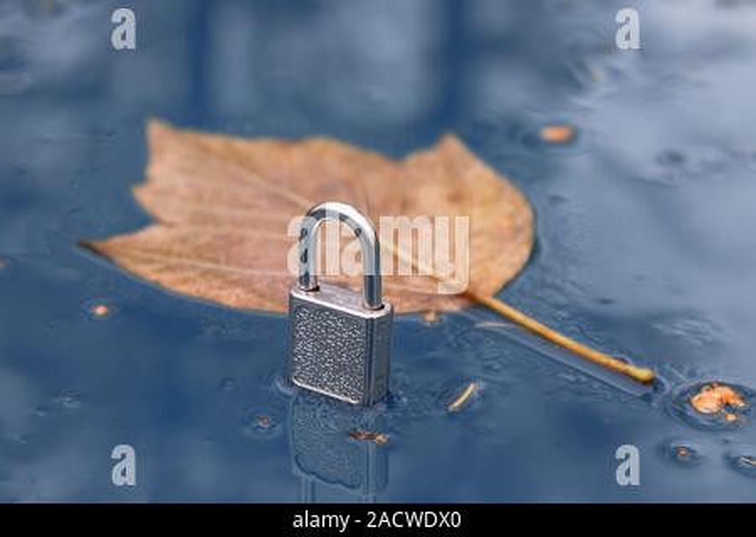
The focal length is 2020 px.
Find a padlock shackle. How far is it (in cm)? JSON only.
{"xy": [365, 244], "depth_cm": 37.1}
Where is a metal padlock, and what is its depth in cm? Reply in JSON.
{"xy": [340, 318], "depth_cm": 37.9}
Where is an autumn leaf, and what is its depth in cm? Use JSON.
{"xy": [294, 177], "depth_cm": 44.7}
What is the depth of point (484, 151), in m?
0.468
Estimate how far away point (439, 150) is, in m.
0.465
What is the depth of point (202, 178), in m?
0.442
